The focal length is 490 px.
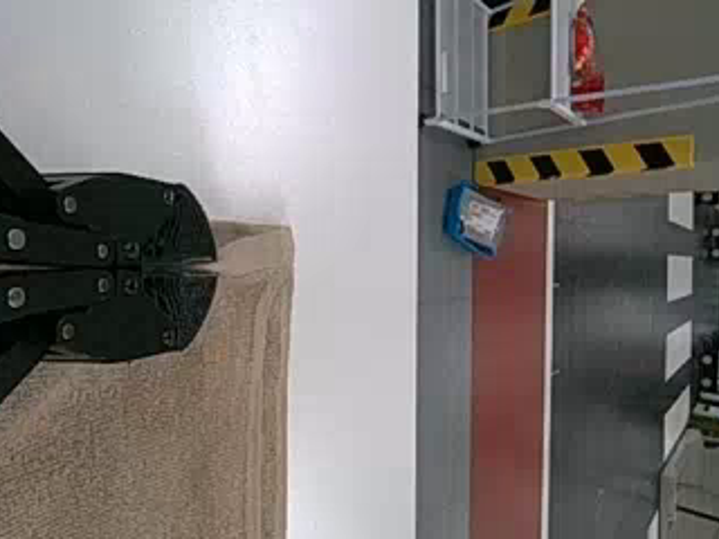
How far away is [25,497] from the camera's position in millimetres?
190

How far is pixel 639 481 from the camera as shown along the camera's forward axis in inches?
178.91

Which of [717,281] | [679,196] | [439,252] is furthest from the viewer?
[717,281]

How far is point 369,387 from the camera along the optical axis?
13.44 inches

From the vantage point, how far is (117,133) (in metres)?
0.215

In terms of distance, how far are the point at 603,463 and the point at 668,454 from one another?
2.838 m

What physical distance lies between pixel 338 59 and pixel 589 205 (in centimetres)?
339.3

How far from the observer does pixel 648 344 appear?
4735mm

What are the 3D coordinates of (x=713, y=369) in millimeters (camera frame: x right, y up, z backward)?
(5788, -1637, -7654)

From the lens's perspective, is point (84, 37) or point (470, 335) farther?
point (470, 335)

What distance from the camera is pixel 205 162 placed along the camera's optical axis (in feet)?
0.809

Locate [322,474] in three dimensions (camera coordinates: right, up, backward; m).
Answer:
(-0.023, -0.131, -0.311)

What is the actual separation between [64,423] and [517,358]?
2.474m

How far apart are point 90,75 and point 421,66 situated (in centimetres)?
171.2

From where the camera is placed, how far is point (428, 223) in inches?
71.41

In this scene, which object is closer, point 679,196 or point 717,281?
point 679,196

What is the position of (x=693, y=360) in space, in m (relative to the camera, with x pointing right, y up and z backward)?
(5.005, -1.366, -7.039)

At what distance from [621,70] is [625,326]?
303.9cm

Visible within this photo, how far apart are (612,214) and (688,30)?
241.5 cm

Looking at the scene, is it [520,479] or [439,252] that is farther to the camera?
[520,479]

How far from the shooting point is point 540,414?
2690mm

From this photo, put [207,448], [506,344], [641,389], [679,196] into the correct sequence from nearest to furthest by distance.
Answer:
[207,448] < [506,344] < [641,389] < [679,196]

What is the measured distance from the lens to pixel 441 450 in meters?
1.927
